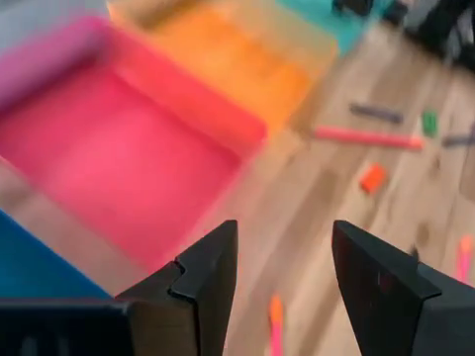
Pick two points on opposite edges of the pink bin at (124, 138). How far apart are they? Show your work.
Physical size ≈ 25.0 cm
Edges: (9, 53), (213, 202)
Size in the image = sqrt((213 - 9)^2 + (202 - 53)^2) = 253 px
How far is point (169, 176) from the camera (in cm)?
35.7
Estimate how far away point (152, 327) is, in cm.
3.8
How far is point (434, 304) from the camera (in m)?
0.06
